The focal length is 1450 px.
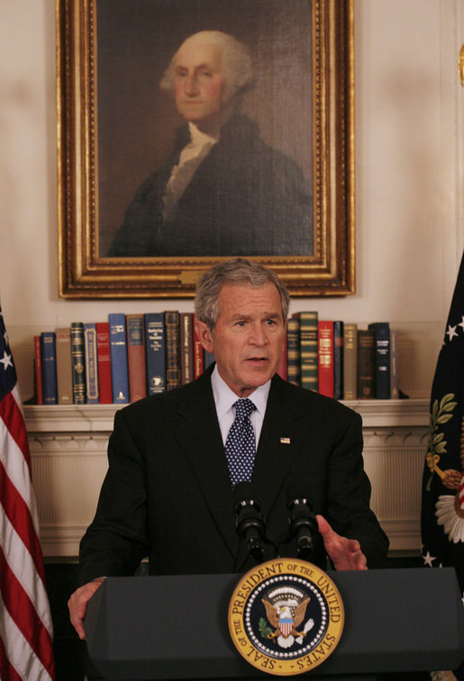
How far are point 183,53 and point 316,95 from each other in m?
0.70

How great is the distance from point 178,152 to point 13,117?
33.3 inches

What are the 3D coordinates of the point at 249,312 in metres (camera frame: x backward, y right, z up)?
(-4.61, 0.05, 0.09)

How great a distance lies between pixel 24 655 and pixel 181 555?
1.74 m

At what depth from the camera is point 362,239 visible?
7.41 metres

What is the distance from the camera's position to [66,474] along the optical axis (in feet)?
23.4

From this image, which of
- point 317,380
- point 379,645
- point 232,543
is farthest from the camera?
point 317,380

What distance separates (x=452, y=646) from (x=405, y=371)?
4736 millimetres

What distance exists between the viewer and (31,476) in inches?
251

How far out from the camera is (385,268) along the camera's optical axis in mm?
7414

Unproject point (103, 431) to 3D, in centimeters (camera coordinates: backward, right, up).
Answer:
(-710, -63, -45)

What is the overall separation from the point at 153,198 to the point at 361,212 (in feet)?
3.52

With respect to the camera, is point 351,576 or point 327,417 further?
point 327,417

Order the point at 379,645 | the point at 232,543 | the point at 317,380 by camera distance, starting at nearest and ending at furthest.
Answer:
the point at 379,645, the point at 232,543, the point at 317,380

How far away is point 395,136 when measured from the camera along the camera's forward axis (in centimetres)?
738

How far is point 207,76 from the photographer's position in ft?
23.6

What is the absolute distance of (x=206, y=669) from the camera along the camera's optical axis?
2627 mm

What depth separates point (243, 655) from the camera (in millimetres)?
2539

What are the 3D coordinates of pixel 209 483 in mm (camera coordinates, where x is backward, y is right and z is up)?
(-4414, -69, -437)

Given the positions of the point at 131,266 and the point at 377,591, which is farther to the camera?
the point at 131,266

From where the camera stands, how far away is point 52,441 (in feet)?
23.4

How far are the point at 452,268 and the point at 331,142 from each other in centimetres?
90

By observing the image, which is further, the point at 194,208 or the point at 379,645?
the point at 194,208
